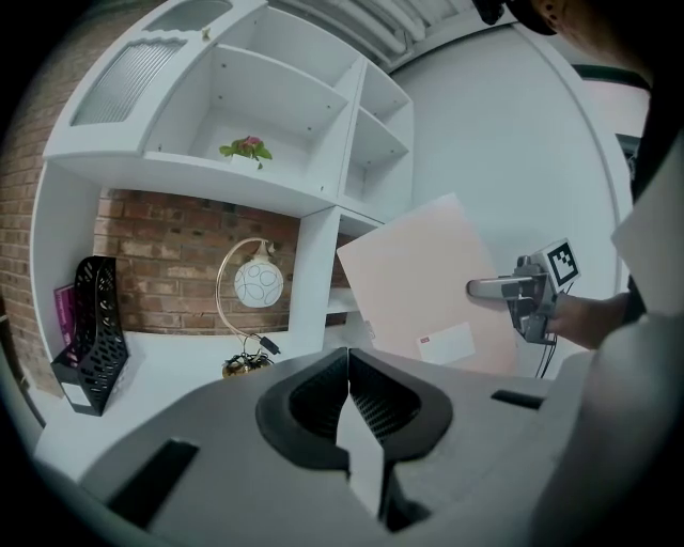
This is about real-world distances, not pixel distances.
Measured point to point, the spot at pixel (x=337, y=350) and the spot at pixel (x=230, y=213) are 581 mm apart.
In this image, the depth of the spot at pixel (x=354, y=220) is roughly 418 mm.
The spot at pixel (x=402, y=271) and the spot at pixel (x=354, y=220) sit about 226 mm from each other.
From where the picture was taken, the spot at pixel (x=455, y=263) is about 223 mm away.
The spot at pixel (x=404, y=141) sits 510 mm from the camera.
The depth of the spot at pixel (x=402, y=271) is 252 mm.
